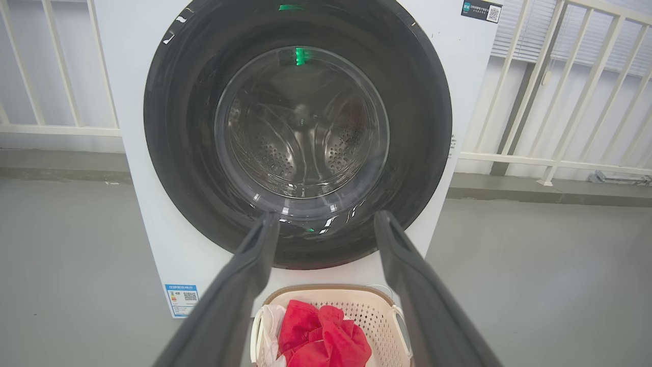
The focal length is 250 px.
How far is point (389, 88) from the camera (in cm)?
39.3
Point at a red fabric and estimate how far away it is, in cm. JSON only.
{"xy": [322, 340], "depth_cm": 46.2}
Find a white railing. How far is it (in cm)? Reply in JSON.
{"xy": [553, 161], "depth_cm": 144.9}
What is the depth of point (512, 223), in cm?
118.2
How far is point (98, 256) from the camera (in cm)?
80.0
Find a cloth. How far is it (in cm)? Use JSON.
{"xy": [272, 315], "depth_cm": 51.7}
